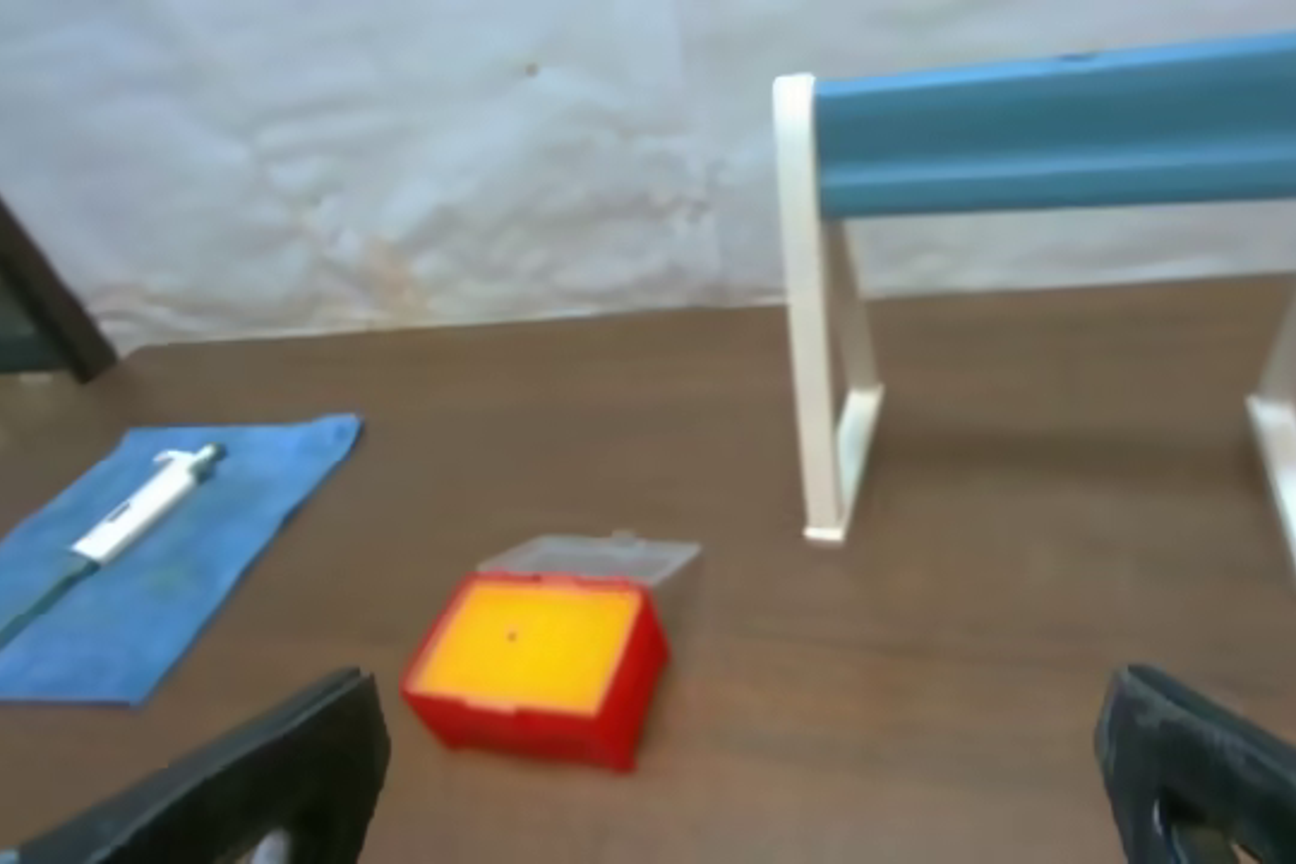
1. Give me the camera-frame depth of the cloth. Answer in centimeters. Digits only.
61.9
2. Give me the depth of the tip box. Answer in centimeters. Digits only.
42.4
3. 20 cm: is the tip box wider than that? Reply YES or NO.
NO
